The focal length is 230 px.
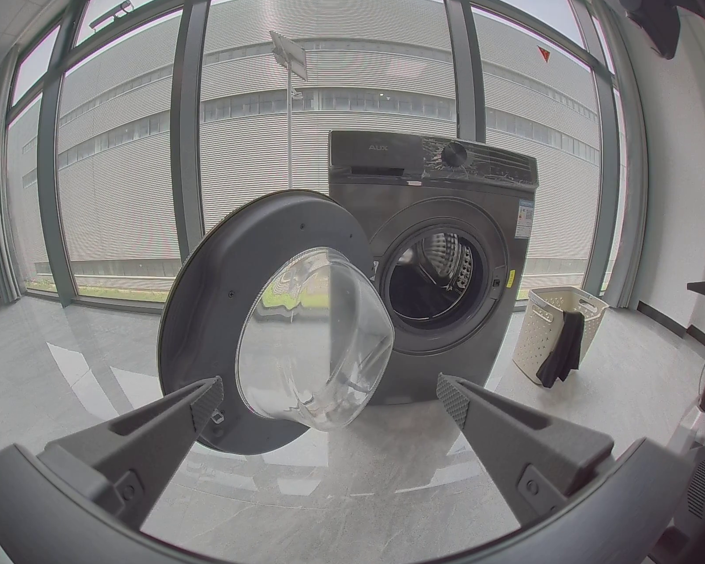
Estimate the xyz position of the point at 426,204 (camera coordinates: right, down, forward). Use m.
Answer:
(0.180, -0.183, 0.521)

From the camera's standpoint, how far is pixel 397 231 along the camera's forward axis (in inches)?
21.28

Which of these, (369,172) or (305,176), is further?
(305,176)

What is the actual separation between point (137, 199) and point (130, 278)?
564 millimetres

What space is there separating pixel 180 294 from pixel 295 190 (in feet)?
0.633

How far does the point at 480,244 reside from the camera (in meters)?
0.578

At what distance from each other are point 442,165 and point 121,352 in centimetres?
158.0

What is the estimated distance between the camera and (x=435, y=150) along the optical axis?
469mm

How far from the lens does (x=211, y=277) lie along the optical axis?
0.201 meters

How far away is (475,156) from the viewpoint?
0.482 meters

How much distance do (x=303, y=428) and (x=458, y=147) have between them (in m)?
0.699

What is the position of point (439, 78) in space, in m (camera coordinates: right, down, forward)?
(0.501, -1.071, 0.919)

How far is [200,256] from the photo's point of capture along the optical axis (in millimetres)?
197

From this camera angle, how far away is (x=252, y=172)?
103.0 cm

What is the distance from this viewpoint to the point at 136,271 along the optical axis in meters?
1.113

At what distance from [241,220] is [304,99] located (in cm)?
109.6

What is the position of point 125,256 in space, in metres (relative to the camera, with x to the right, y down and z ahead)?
(-1.481, -0.144, 1.060)

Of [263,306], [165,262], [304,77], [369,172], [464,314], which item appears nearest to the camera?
[263,306]

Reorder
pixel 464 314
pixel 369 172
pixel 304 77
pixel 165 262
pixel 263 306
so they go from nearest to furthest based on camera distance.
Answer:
pixel 263 306
pixel 369 172
pixel 464 314
pixel 304 77
pixel 165 262

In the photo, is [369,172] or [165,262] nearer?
[369,172]

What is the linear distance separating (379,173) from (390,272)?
0.784ft

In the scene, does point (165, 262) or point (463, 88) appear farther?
point (165, 262)

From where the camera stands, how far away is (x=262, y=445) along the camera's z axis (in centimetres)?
30.5
